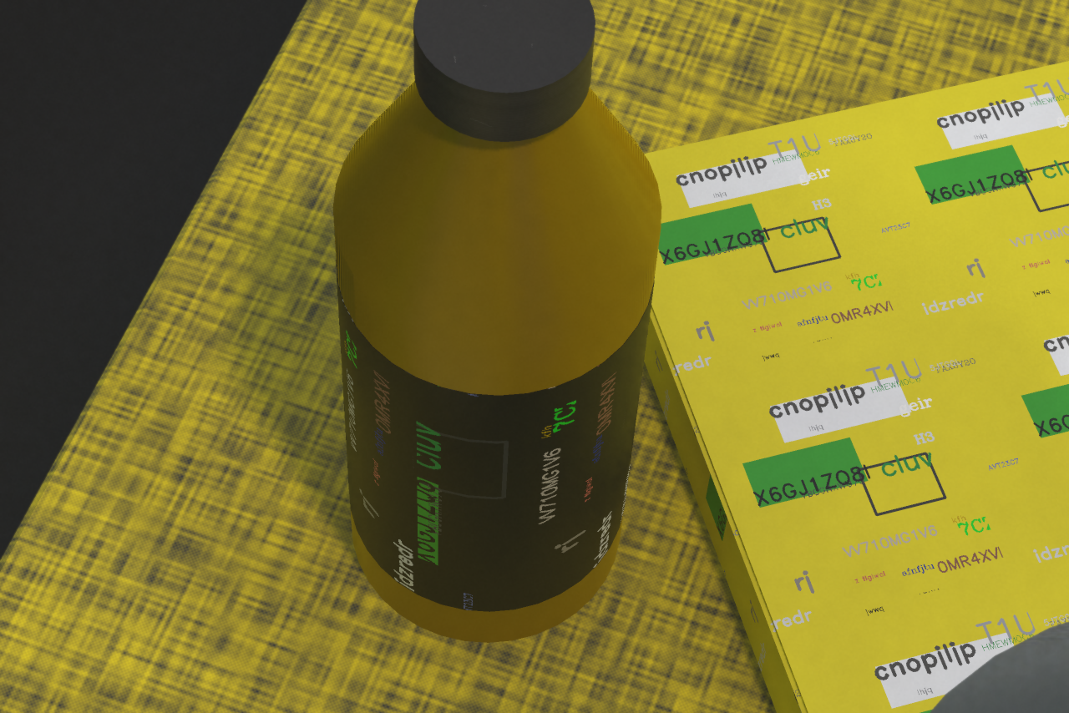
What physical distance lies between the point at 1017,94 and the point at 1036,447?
99 mm

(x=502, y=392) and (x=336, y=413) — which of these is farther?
(x=336, y=413)

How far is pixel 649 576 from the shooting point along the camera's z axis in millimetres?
549

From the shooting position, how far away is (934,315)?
1.852 ft

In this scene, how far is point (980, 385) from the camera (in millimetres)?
555

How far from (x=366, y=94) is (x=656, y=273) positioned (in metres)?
0.097

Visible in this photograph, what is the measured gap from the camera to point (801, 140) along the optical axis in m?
0.590

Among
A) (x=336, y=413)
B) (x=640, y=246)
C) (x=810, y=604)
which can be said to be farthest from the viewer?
(x=336, y=413)

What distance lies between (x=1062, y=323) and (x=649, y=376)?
0.095 meters

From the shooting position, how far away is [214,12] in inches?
64.46

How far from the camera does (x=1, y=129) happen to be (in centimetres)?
158.0

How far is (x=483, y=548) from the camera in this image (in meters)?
0.502

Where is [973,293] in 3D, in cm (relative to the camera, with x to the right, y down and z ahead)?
(10.0, -1.4, 56.8)

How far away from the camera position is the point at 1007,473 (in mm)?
543

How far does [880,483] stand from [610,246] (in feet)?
0.419

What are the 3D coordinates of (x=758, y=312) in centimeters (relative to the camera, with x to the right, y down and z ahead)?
(5.1, -1.0, 56.3)
